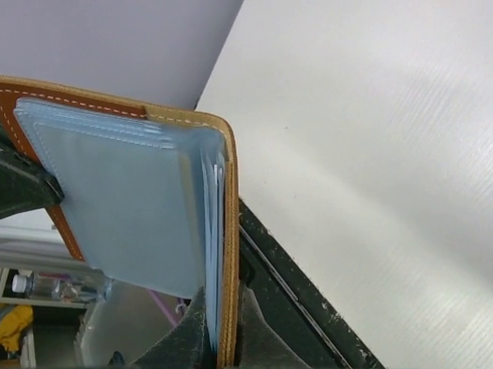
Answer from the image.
**Question:** what sideways move puts the gripper in line with the leather cover near (x=2, y=90)?
**Answer:** Left by 7.3 cm

**Question:** how much do we shift the wrist sideways to center the fingers on the card holder near (x=145, y=173)
**Answer:** Left by 2.7 cm

**Question:** Forward gap along the gripper's axis between gripper tips and the card holder near (x=145, y=173)?
**Answer:** 2.2 cm

